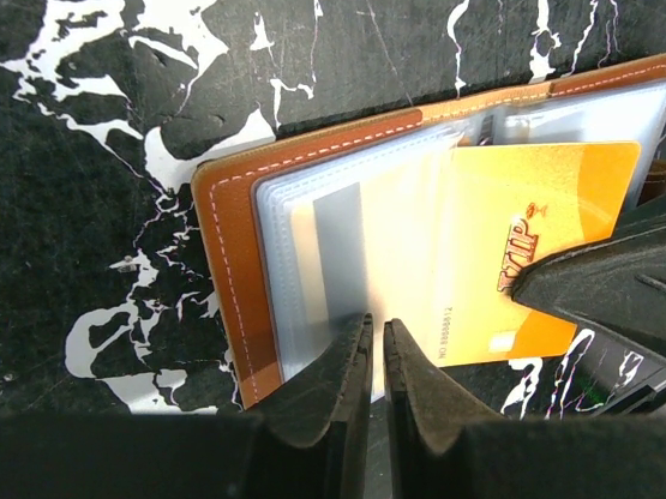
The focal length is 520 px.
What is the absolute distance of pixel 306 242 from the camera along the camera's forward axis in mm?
124

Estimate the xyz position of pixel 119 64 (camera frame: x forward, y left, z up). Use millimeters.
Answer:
(97, 38, 33)

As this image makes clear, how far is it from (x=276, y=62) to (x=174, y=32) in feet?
0.07

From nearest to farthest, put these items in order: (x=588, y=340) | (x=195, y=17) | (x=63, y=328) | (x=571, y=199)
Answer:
1. (x=195, y=17)
2. (x=63, y=328)
3. (x=571, y=199)
4. (x=588, y=340)

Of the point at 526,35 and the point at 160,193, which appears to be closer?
the point at 160,193

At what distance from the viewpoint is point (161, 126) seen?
0.11m

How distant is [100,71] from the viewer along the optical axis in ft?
0.32

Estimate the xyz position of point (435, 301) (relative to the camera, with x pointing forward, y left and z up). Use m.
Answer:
(0.159, -0.032, -0.016)

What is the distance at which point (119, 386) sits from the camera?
134 millimetres

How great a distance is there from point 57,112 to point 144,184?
0.02m

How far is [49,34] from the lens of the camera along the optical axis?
0.09 meters

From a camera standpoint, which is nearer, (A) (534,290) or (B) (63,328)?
(B) (63,328)

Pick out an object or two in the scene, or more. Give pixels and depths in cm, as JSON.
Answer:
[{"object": "holder", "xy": [226, 248], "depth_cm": 11.9}]

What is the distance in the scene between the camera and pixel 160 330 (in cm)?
13.0

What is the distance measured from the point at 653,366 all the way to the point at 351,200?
31.8 centimetres

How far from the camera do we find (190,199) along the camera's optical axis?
11.6cm

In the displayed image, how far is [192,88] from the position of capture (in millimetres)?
104
